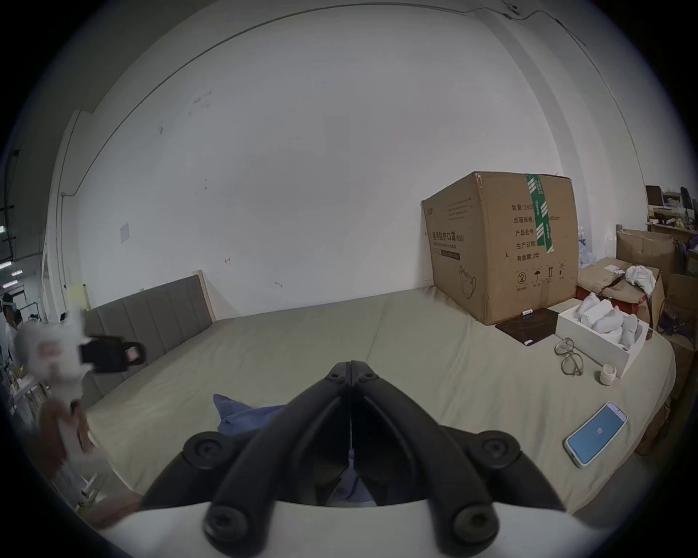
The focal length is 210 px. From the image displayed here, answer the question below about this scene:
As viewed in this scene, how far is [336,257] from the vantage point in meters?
1.187

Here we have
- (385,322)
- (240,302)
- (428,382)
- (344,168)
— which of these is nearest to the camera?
(428,382)

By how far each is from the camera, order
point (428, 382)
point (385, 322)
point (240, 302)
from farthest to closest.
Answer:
point (240, 302) → point (385, 322) → point (428, 382)

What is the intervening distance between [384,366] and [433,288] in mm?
714

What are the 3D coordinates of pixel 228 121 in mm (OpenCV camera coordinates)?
(-874, -1142, 1033)

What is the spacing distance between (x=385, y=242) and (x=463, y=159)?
2.448 feet

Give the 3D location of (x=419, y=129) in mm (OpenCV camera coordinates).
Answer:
(429, -916, 996)

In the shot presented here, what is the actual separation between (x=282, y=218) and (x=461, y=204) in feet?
3.150

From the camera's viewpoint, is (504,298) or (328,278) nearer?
(504,298)

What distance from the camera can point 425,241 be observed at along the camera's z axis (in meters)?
1.140

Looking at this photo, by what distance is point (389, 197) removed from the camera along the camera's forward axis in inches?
43.43

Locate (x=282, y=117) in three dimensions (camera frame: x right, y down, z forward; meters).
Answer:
(-0.432, -1.046, 1.025)

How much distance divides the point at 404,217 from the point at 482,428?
1071 millimetres

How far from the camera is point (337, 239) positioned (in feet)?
3.828

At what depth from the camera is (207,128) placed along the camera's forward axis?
3.422 feet

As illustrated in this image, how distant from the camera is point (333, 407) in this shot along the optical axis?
0.237ft

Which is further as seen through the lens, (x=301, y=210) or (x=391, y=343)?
(x=301, y=210)

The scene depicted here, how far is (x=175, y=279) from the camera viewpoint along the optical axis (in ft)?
4.181

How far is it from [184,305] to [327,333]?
963 mm

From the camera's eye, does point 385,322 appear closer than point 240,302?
Yes

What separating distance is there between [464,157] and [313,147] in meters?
0.930

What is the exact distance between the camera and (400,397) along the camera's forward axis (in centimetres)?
7.3

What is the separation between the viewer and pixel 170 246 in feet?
4.030
